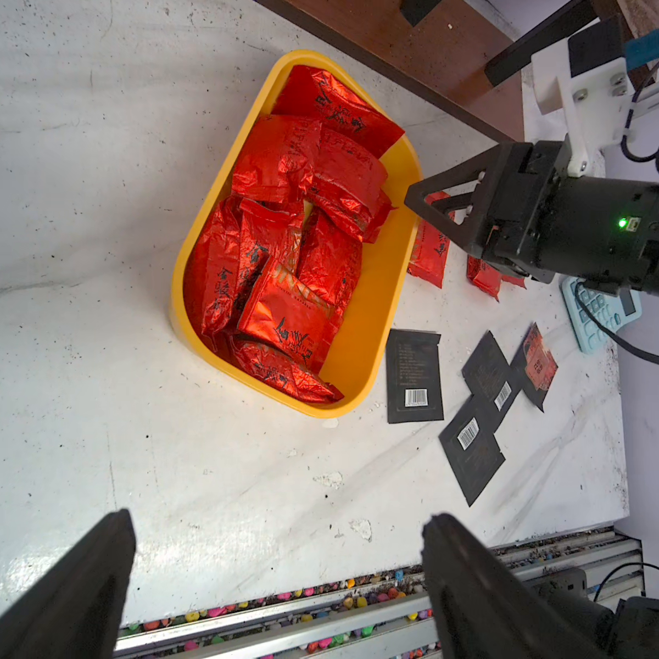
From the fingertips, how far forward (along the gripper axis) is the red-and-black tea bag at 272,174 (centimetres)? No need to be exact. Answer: About 22 cm.
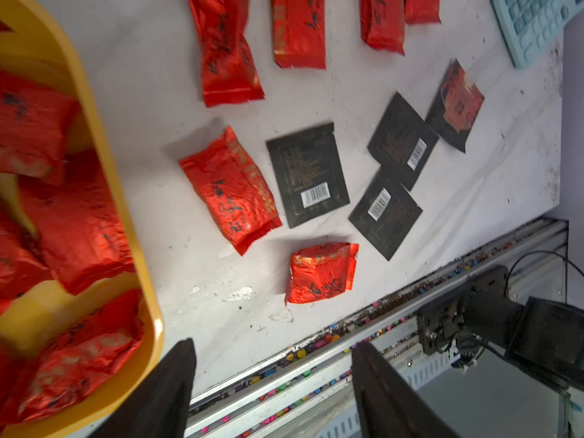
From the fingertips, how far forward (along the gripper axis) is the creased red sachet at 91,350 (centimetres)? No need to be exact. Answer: About 5 cm.
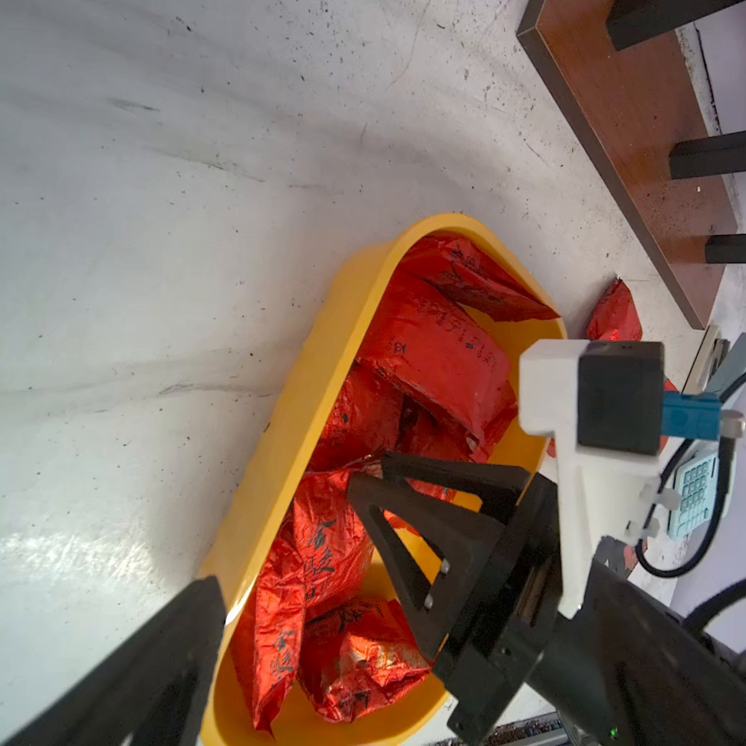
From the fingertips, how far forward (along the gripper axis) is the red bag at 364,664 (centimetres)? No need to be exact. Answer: About 7 cm.
